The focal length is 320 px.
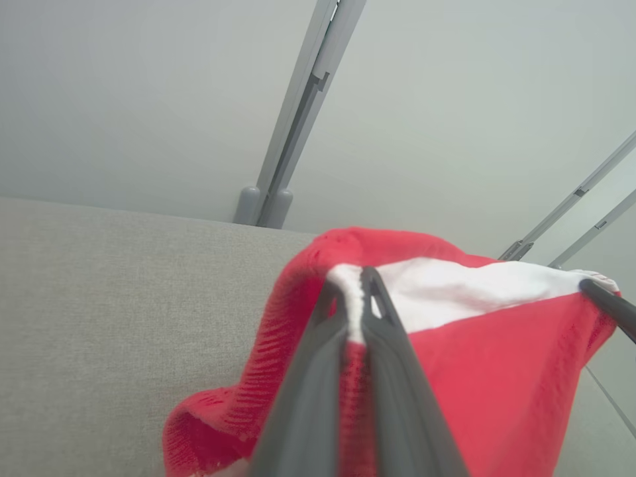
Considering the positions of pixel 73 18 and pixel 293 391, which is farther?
pixel 73 18

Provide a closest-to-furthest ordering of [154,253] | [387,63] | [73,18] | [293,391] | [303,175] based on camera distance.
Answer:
[293,391]
[154,253]
[73,18]
[387,63]
[303,175]

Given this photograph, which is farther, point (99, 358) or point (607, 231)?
point (607, 231)

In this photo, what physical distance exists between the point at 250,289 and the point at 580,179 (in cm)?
118.1

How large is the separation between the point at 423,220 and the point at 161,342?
0.81 m

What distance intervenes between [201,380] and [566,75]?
0.95 metres

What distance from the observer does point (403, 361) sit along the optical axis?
67 millimetres

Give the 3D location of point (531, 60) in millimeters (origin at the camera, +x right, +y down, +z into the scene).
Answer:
(462, -390, 652)

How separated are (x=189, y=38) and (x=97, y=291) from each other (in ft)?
1.31

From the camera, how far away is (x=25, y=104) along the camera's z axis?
49.5 centimetres

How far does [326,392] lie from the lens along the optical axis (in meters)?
0.06

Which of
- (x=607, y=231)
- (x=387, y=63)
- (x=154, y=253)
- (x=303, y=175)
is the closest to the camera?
(x=154, y=253)

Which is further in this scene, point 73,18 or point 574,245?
point 574,245

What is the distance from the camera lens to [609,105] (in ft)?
2.57

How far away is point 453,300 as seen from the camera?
0.572ft

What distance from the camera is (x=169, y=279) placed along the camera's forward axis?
1.015 ft

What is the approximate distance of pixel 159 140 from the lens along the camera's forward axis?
1.926 feet

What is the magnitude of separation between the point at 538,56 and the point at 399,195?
43.1 centimetres

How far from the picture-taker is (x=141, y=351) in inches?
9.82

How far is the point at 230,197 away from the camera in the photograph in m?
0.71

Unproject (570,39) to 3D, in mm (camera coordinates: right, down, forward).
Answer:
(545, -436, 634)

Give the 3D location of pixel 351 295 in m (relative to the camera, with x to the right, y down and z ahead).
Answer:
(0.009, 0.015, 0.085)

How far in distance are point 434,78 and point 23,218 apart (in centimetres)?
66.8
